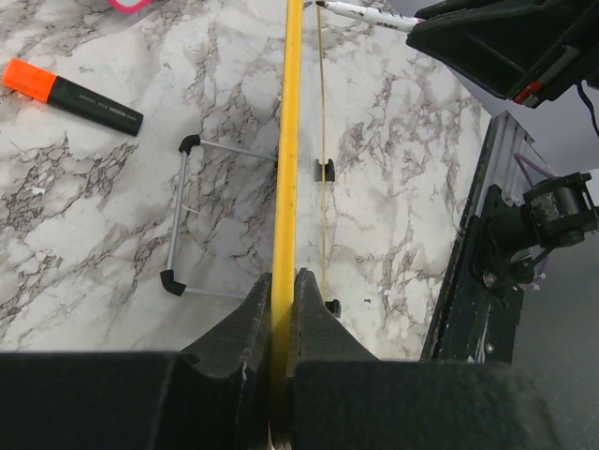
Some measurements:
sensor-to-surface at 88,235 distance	0.323 m
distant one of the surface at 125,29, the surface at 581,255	the surface at 581,255
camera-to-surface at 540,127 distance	0.792 m
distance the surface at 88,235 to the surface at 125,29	0.222 m
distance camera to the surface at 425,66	0.702 m
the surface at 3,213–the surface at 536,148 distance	0.894 m
